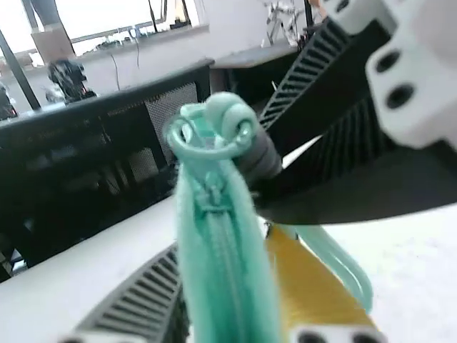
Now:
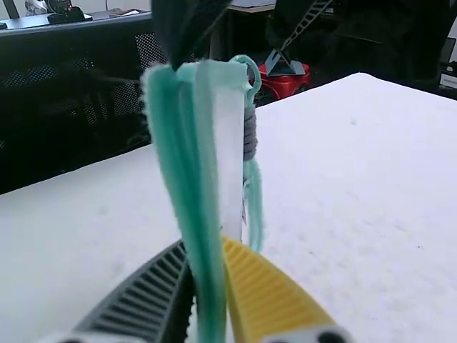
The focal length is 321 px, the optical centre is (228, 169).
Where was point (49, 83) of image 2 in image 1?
[71, 160]
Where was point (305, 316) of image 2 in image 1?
on the gripper
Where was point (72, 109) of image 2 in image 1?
[94, 181]
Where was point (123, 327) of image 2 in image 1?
on the gripper
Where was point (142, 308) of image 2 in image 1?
on the gripper
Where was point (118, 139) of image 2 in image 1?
[140, 203]
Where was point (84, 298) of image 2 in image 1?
out of view
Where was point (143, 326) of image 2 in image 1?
on the gripper
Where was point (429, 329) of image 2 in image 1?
out of view
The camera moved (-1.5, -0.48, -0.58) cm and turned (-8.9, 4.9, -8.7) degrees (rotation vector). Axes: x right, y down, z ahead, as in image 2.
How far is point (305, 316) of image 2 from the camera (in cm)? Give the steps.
Same point in image 1: it moves with the camera, so can't triangulate
Depth by eye ≈ 8.7 cm
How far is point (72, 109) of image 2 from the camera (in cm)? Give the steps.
Same point in image 1: (94, 181)
Lens distortion: small
With the camera's turn undone = (94, 181) rotated by (8.9, -4.9, 8.7) degrees = (62, 107)
Disparity in x = 62 − 72 = -10 px
Pixels from centre = 62 − 228 = -166 px
Depth = (focal length × move right − pixels from centre × move ahead) / disparity = (321 × (-1.5) − (-166) × (-0.58)) / (-10) = (-481.5 − 96.28) / (-10) = -577.78 / (-10) = 57.8 cm
